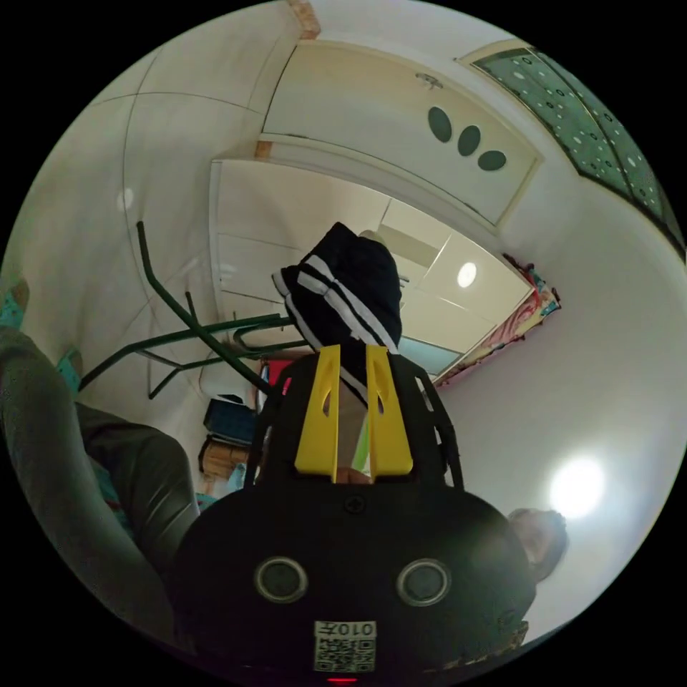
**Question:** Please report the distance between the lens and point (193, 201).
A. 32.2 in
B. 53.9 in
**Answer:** A. 32.2 in

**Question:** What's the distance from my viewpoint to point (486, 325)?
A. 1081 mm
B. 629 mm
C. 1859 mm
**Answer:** C. 1859 mm

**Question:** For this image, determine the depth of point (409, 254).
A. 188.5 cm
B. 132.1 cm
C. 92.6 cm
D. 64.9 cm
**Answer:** B. 132.1 cm

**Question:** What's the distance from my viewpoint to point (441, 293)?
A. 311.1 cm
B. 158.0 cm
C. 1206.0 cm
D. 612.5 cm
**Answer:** B. 158.0 cm

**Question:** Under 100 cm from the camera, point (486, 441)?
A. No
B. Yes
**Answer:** A. No

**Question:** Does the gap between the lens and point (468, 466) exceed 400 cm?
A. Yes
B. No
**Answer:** B. No

